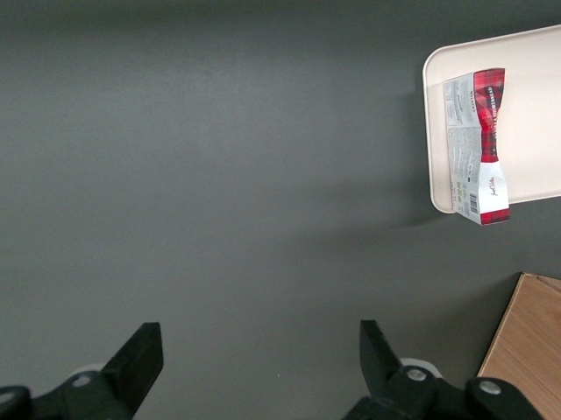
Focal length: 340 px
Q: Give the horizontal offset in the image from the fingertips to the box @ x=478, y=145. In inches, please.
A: right by 11.3
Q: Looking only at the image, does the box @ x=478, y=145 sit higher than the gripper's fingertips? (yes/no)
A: yes
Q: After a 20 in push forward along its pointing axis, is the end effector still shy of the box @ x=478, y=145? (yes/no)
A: no
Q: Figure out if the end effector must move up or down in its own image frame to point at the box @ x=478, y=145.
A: up
